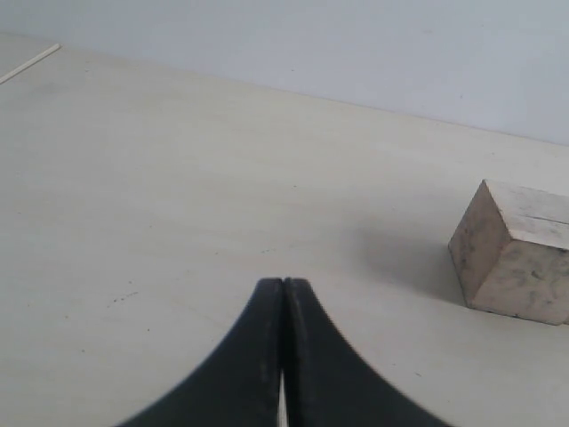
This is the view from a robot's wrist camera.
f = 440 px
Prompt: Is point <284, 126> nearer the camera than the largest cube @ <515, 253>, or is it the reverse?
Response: the largest cube @ <515, 253>

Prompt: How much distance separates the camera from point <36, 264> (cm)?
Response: 33.1 centimeters

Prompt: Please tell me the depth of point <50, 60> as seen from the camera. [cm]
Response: 63.8 centimeters

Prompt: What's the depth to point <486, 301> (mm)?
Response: 346 millimeters

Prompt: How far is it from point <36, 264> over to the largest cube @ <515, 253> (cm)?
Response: 35.0 centimeters

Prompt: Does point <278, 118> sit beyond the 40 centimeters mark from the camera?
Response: yep

